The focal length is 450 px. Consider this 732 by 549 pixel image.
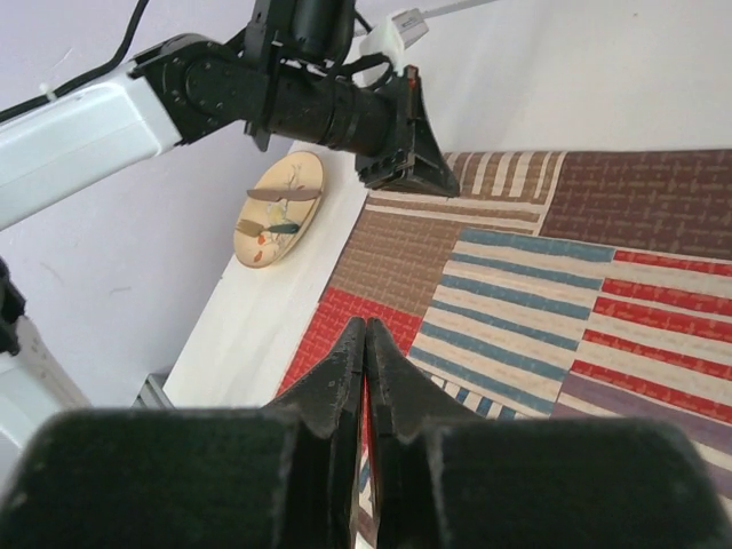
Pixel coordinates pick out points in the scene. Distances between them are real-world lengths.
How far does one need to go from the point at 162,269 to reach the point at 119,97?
51.9 centimetres

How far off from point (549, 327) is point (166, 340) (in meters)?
0.679

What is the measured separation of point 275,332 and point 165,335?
313 mm

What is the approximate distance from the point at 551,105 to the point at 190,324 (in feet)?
2.251

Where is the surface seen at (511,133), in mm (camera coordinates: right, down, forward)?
(150, -149, 469)

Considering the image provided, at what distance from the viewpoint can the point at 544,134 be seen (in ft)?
1.443

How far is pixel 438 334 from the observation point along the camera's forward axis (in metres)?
0.427

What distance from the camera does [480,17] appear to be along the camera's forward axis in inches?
23.03

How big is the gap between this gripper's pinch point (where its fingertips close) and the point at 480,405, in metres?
0.256

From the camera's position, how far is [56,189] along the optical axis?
301mm

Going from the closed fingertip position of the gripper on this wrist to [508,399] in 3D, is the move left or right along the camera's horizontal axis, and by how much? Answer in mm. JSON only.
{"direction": "right", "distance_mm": 113}

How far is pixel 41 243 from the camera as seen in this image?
64.9cm

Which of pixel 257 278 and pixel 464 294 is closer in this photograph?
pixel 464 294

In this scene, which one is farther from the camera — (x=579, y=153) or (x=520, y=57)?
(x=520, y=57)

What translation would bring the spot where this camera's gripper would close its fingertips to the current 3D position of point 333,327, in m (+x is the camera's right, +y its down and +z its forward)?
(-0.041, 0.046, 0.378)

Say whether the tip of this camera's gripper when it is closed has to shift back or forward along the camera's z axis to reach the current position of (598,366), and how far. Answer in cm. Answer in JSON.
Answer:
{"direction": "forward", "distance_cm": 17.5}

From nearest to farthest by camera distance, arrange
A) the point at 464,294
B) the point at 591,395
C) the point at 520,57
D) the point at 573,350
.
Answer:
the point at 591,395 → the point at 573,350 → the point at 464,294 → the point at 520,57

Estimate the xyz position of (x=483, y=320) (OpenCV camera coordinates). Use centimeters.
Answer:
(10.2, 4.2, 40.1)

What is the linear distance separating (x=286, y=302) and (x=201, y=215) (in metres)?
0.286

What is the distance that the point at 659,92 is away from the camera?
1.244 feet

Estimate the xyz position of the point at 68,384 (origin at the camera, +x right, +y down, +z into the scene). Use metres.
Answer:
(-0.272, 0.100, 0.398)

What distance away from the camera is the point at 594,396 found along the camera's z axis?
317 millimetres

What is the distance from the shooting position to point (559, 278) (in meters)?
0.369

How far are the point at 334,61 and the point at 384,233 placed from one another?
8.77 inches

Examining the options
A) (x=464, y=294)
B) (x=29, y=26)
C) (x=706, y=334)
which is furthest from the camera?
(x=29, y=26)

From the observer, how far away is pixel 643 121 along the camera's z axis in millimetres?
377

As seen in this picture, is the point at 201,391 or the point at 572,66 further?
the point at 201,391
